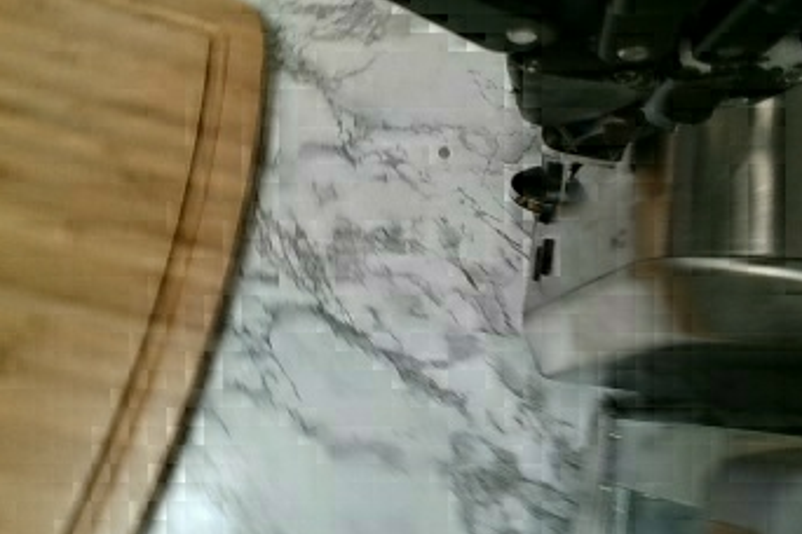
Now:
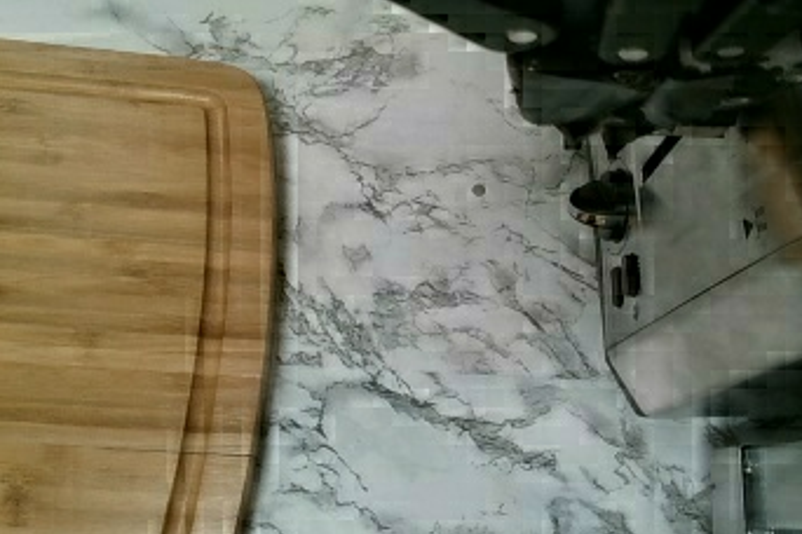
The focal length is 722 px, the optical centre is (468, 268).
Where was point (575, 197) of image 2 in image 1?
[517, 179]
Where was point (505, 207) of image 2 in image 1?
[464, 172]
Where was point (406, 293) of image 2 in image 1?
[362, 235]
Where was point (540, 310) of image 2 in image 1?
[477, 269]
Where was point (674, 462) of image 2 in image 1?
[565, 418]
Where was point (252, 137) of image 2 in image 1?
[247, 68]
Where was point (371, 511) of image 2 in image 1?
[300, 415]
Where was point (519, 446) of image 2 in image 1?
[436, 383]
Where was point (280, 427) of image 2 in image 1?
[233, 332]
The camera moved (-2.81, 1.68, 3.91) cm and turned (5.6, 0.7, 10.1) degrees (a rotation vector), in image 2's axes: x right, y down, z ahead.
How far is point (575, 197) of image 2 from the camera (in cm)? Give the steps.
Match in image 1: (517, 179)
Lens distortion: small
Corrected for the turn = (517, 179) rotated by (-5.6, -0.7, -10.1) degrees = (498, 243)
Disparity in x = 498 - 575 = -77 px
Pixels from centre = 498 - 468 = 30 px
Depth = (focal length × move right - pixels from centre × move ahead) / disparity = (722 × (-2.81) - 30 × 3.91) / (-77) = (-2028.82 - 117.3) / (-77) = -2146.12 / (-77) = 27.9 cm
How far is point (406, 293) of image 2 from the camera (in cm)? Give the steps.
Match in image 1: (362, 235)
Lens distortion: small
Corrected for the turn = (362, 235) rotated by (-5.6, -0.7, -10.1) degrees = (355, 325)
Disparity in x = 355 - 406 = -51 px
Pixels from centre = 355 - 468 = -113 px
Depth = (focal length × move right - pixels from centre × move ahead) / disparity = (722 × (-2.81) - (-113) × 3.91) / (-51) = (-2028.82 - (-441.83)) / (-51) = -1586.99 / (-51) = 31.1 cm
